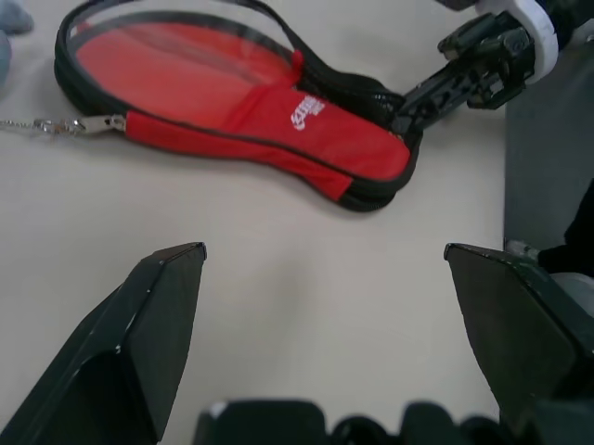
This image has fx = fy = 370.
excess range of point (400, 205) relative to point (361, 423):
18.1 cm
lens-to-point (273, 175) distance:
23.5 cm
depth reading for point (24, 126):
21.4 cm
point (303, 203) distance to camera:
22.6 cm
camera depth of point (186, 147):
21.9 cm
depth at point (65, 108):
22.8 cm
